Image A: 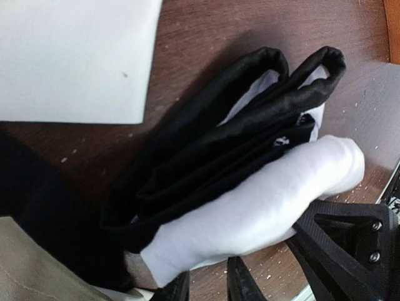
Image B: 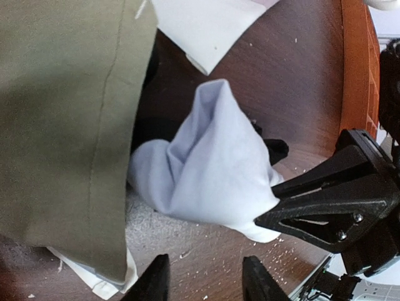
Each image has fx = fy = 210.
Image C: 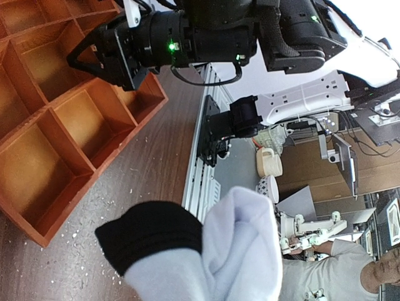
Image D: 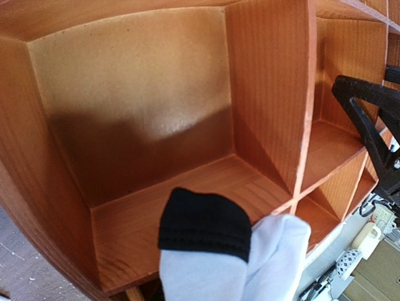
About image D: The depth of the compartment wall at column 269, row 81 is 8 centimetres.
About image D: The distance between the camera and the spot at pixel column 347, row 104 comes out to 11 centimetres.
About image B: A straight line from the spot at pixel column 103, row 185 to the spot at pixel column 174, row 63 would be 7 centimetres long.
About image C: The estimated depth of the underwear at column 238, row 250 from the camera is 8 centimetres.
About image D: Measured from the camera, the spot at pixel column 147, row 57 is 7 centimetres away.
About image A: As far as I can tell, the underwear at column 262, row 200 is 7 centimetres from the camera.
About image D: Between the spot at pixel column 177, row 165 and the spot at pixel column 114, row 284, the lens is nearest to the spot at pixel column 114, row 284.
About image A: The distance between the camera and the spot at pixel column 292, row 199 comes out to 7 centimetres.
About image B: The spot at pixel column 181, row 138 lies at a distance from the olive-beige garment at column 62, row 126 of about 4 centimetres.
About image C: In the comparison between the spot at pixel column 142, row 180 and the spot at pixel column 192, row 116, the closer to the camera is the spot at pixel column 142, row 180.
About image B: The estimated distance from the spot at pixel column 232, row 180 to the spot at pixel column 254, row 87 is 10 centimetres.
